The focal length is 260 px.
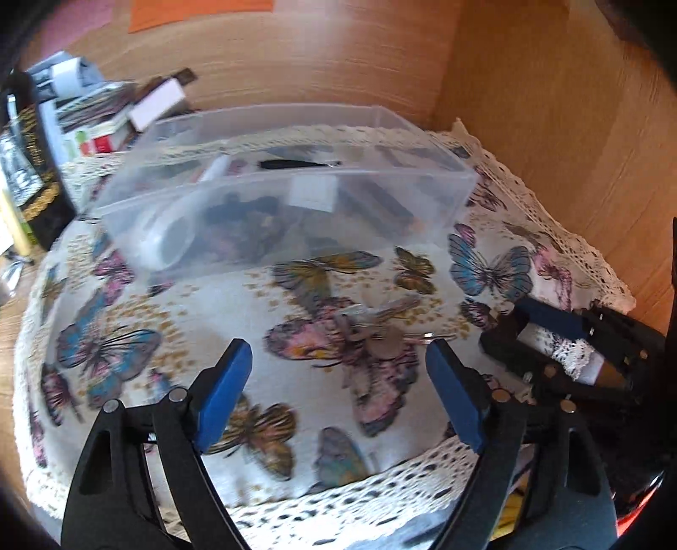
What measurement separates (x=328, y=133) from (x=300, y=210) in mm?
234

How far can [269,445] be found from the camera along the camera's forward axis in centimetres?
10.3

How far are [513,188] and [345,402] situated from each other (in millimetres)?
363

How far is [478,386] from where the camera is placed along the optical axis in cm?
7.2

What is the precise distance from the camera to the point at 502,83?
0.829 ft

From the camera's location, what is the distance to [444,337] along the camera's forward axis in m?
0.158

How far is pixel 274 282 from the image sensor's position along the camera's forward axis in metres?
0.166

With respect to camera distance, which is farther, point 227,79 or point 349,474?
point 227,79

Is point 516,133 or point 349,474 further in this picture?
point 516,133

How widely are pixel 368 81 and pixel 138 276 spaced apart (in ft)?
1.375

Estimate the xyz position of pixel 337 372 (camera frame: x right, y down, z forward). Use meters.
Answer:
(-0.001, 0.054, 0.135)

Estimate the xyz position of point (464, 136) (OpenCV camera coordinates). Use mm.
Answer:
(206, -225, 348)

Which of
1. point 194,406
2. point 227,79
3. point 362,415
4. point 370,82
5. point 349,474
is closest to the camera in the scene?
point 194,406

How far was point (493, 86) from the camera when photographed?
0.269 meters

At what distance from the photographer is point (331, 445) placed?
4.26 inches

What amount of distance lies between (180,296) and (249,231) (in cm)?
6.5

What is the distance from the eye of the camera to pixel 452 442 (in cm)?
11.1

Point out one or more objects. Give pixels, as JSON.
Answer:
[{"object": "clear plastic bin", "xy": [287, 198]}]
